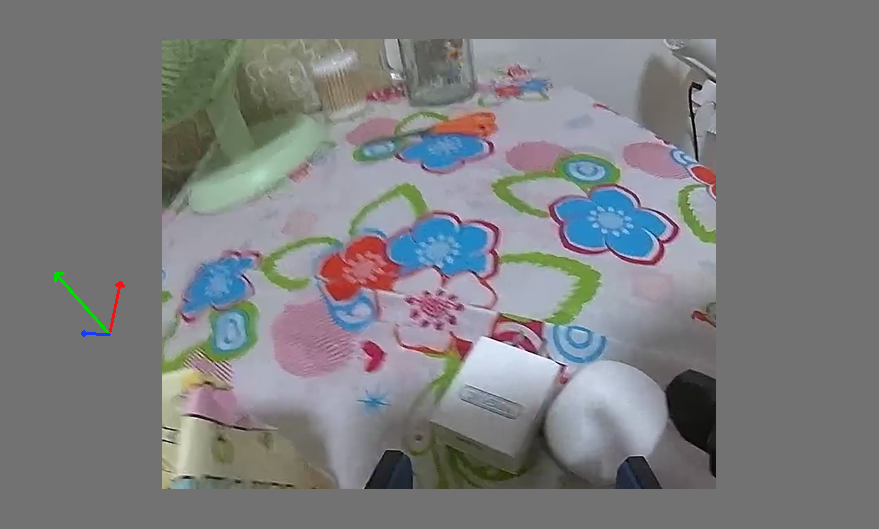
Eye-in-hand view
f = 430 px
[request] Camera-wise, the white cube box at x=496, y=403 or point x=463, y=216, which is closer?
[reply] the white cube box at x=496, y=403
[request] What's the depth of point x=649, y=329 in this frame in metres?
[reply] 0.198 m
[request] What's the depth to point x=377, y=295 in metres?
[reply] 0.252 m
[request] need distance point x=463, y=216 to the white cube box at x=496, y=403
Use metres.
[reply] 0.158 m
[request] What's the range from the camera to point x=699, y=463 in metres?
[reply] 0.143 m
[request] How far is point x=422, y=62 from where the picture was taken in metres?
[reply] 0.420 m
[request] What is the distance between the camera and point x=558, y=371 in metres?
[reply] 0.167 m
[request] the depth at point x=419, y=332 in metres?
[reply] 0.225 m
